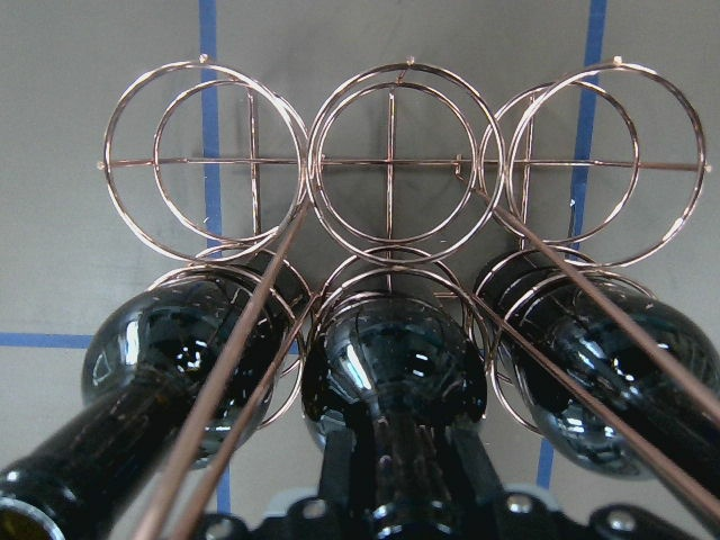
Expressed in the hand's own frame, the displacement to the outer bottles at [169, 359] is 8 centimeters to the left, 3 centimeters up and 2 centimeters forward.
